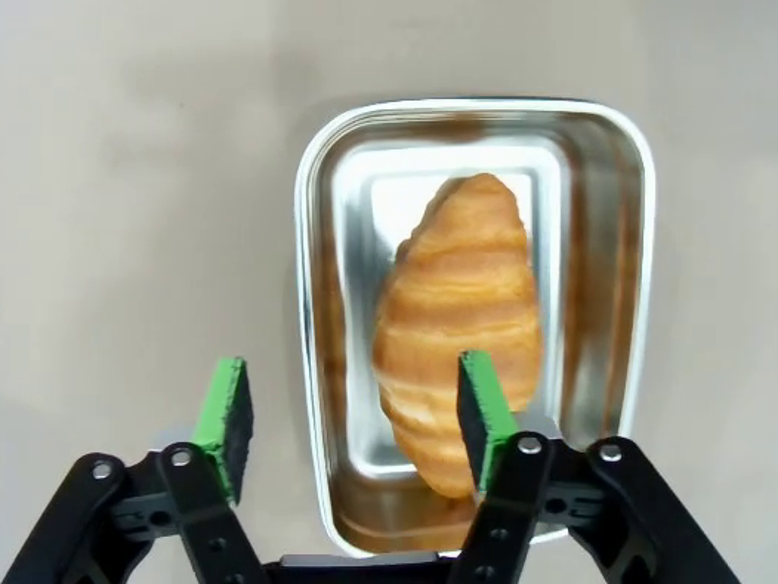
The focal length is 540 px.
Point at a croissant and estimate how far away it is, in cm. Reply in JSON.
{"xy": [459, 294], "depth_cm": 20.2}
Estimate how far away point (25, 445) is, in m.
0.237
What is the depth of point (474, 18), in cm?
21.4
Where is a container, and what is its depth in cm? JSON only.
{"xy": [573, 161], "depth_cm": 21.9}
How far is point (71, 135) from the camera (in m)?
0.210
